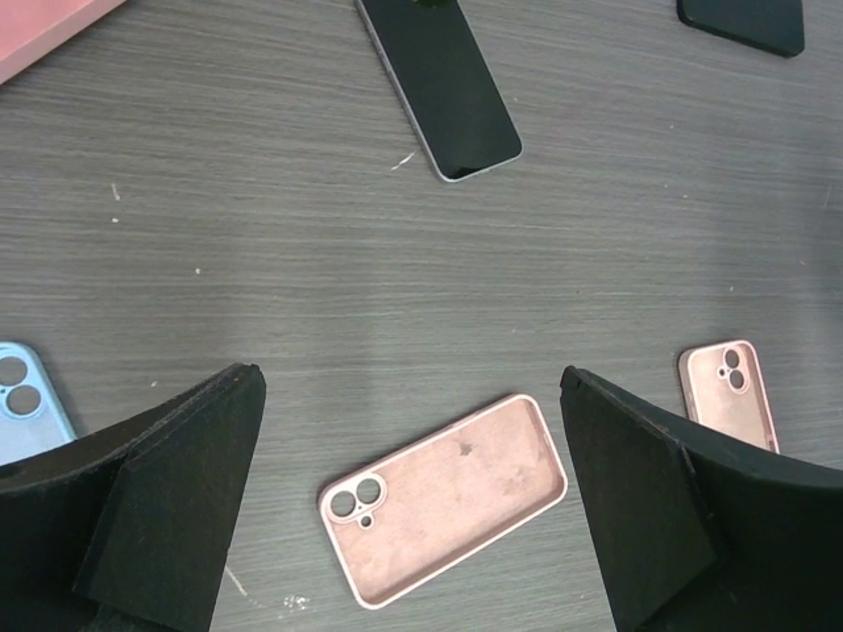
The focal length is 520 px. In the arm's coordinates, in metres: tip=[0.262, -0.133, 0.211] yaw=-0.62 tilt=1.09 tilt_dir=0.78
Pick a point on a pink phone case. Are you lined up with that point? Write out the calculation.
Pink phone case: pixel (33, 25)
Where the gripper would land if it went straight down: (321, 400)
Offset right in the image ~ -0.170 m
Offset up in the image ~ 0.204 m
Image right, in the arm's axes = (cos(yaw), sin(yaw)) = (cos(-0.62), sin(-0.62)) = (0.814, -0.581)
Image up, in the arm's axes = (-sin(yaw), cos(yaw)) = (0.581, 0.814)
Move = offset right * image right + offset up * image up = -0.170 * (0.814, -0.581) + 0.204 * (0.581, 0.814) = (-0.020, 0.265) m
Target = tip + move = (0.262, -0.133) + (-0.020, 0.265) = (0.242, 0.132) m
Length of the move = sqrt((-0.020)**2 + 0.265**2) = 0.266 m
Lined up (within 0.02 m)? 0.266 >= 0.02, so no
